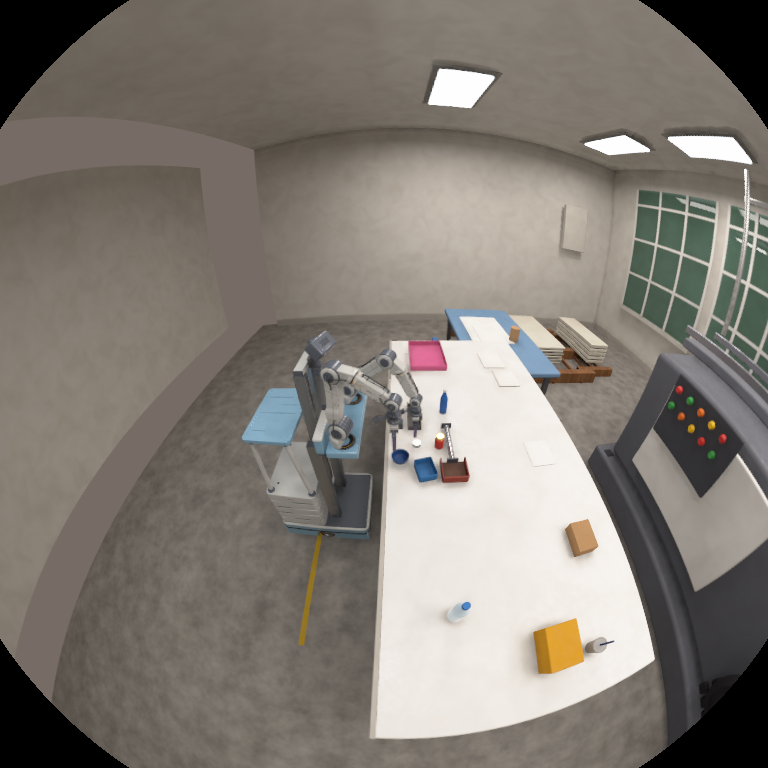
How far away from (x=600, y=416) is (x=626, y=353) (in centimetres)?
290.7

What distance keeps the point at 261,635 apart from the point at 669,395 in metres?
3.607

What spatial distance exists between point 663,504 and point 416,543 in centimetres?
207.5

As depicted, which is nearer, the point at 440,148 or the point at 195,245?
the point at 440,148

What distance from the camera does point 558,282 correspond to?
5150 millimetres

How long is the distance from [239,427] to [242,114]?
14.186ft

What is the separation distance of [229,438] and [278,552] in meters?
1.675

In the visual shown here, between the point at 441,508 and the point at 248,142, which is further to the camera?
the point at 248,142

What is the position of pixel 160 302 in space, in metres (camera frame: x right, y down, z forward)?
(-4.049, -1.476, 3.740)

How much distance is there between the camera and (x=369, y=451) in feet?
9.239

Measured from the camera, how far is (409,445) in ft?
5.821

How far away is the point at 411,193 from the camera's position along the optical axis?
14.451ft

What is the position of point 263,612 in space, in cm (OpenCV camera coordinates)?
(-88.9, 168.6, 142.3)

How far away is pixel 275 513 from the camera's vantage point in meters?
2.189

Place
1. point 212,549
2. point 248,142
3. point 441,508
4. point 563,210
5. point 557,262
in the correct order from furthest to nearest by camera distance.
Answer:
1. point 557,262
2. point 563,210
3. point 248,142
4. point 212,549
5. point 441,508

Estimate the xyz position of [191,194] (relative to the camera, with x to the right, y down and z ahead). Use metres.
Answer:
(-4.072, -4.009, 3.900)

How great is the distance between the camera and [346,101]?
238.6 cm

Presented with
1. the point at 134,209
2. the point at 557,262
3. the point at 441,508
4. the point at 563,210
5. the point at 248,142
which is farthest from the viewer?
the point at 557,262

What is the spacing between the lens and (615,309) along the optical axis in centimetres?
466.1

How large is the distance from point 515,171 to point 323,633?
7.118 metres

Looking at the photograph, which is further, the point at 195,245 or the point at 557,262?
the point at 557,262

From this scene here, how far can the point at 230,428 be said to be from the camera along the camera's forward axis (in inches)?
123.63

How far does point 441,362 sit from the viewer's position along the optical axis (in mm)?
2626
